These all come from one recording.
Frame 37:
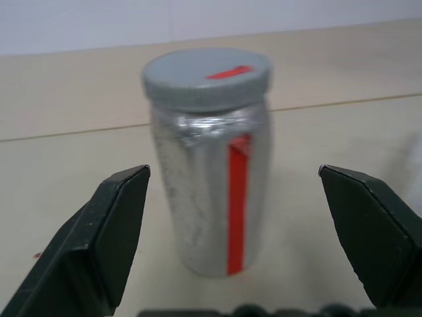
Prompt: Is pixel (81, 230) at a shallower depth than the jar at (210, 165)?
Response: yes

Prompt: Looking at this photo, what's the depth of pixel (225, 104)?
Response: The distance from the camera to pixel (225, 104) is 9.4 centimetres.

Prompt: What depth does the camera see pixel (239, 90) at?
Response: The camera sees pixel (239, 90) at a depth of 9.4 centimetres.

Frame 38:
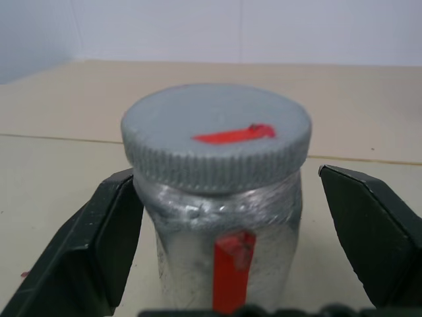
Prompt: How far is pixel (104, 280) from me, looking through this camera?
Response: Relative to the camera, pixel (104, 280) sits at a depth of 6.3 centimetres.

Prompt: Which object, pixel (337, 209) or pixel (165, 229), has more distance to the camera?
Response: Ranking pixel (337, 209) and pixel (165, 229) by depth, the farther comes out as pixel (337, 209).

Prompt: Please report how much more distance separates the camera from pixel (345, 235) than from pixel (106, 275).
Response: Pixel (345, 235) is farther from the camera than pixel (106, 275) by 2.0 centimetres.

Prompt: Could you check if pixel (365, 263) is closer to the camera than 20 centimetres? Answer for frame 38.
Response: yes

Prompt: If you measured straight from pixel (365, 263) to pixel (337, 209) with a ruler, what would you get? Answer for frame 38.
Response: From pixel (365, 263) to pixel (337, 209) it is 2.0 centimetres.

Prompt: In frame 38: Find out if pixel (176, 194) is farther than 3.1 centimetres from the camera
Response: yes

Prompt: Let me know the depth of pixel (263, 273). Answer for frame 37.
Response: The camera is separated from pixel (263, 273) by 14.2 centimetres.

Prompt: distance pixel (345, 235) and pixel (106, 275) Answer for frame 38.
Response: As the crow flies, pixel (345, 235) to pixel (106, 275) is 7.2 centimetres.

